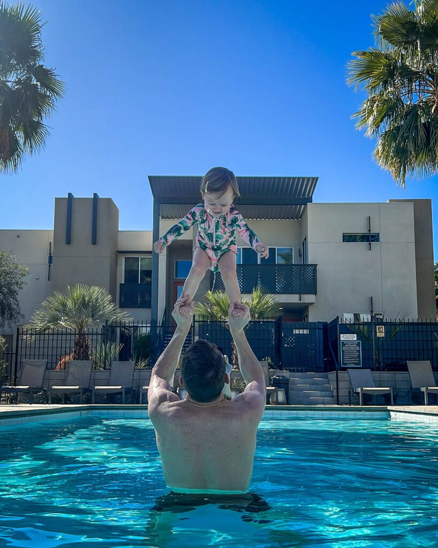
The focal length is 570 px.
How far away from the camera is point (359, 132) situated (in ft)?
53.1

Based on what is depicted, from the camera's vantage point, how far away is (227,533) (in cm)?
287

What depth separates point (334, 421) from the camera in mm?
10672

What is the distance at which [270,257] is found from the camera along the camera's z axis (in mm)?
24297

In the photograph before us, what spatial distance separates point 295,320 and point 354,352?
8771mm

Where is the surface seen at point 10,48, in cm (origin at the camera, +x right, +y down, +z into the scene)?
(-533, -576, 1470)

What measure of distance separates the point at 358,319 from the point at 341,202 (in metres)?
6.02

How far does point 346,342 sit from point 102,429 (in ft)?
28.3

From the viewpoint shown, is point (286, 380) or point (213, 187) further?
point (286, 380)

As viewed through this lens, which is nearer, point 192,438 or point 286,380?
point 192,438

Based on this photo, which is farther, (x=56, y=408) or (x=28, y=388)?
(x=28, y=388)

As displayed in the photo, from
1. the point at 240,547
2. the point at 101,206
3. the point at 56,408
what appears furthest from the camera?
the point at 101,206

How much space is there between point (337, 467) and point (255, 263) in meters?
18.6

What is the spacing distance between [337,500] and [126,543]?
65.7 inches

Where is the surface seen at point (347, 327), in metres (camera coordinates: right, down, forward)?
(3.92, 1.64, 17.50)

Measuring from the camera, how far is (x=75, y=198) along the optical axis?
25.6 meters

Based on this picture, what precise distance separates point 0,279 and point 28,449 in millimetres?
17258

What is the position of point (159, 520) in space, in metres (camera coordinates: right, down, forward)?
(-0.33, 1.34, 3.13)

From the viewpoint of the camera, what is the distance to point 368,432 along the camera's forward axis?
8688mm

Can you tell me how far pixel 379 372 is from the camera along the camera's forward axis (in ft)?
50.0

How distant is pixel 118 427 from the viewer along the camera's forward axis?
9273mm

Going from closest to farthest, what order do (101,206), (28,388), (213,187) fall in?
(213,187) < (28,388) < (101,206)

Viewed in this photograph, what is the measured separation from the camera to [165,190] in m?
21.7
